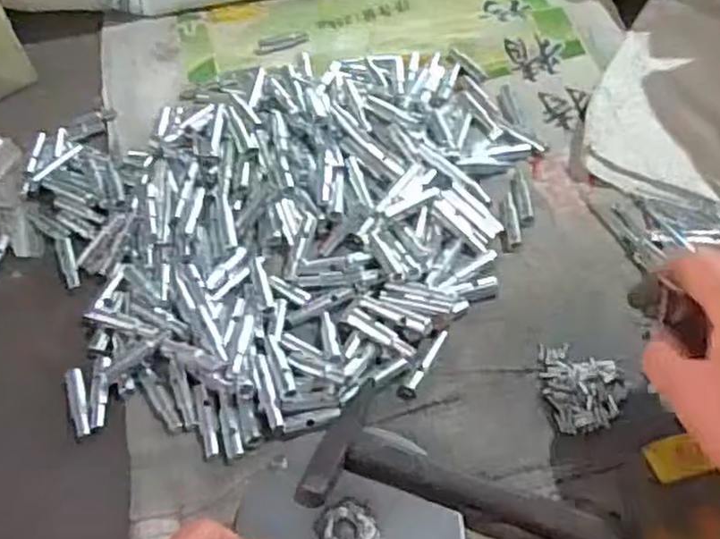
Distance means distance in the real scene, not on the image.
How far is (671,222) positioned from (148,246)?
39.1 centimetres

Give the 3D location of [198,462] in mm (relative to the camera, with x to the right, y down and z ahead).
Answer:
(-100, 119, 448)

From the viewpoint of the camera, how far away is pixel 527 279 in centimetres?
51.2

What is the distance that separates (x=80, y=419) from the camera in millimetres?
469

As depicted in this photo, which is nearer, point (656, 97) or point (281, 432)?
point (281, 432)

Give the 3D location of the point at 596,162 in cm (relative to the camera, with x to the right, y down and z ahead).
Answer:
(18.8, -8.6, 56.5)

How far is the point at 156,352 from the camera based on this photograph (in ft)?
1.593

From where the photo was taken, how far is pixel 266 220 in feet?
1.799

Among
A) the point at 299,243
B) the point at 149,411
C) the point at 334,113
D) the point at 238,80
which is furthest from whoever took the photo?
the point at 238,80

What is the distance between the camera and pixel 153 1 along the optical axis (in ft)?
2.405

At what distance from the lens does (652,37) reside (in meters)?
0.674

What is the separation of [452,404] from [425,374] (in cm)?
2.6

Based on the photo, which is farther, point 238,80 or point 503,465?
point 238,80

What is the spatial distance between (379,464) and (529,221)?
22.5 cm

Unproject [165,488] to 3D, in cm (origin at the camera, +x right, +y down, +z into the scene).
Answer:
(-11.8, 13.3, 44.2)

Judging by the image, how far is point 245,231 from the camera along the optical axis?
55.1 centimetres

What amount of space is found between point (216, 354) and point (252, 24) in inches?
15.70

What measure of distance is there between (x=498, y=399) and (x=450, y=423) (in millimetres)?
35

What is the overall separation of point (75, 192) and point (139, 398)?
20.4 cm

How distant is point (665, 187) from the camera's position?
1.811ft

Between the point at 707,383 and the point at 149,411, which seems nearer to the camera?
the point at 707,383

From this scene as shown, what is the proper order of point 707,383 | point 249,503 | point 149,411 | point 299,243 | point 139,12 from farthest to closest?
1. point 139,12
2. point 299,243
3. point 149,411
4. point 249,503
5. point 707,383

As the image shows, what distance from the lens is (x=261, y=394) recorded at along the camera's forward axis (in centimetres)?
45.3
